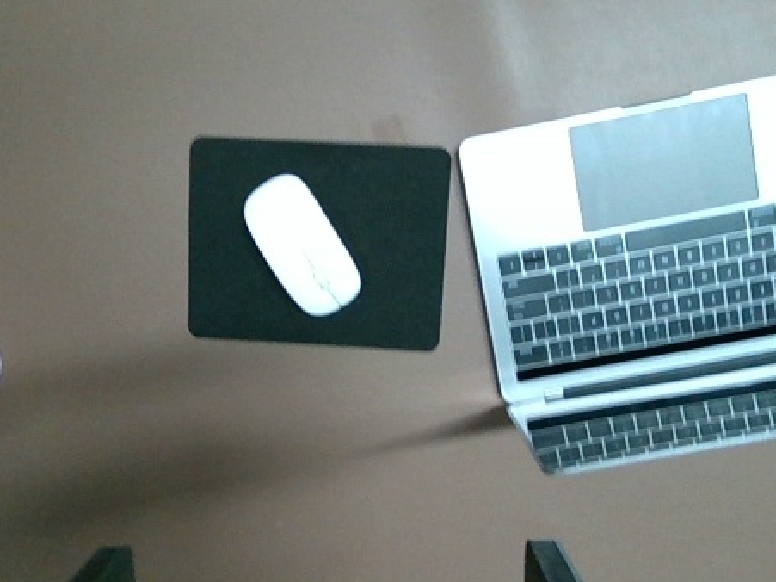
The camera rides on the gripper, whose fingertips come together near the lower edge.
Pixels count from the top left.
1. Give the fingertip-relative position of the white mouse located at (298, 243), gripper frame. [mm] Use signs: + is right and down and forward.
(-49, -80, +355)
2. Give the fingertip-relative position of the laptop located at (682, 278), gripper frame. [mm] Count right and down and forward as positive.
(+248, -54, +359)
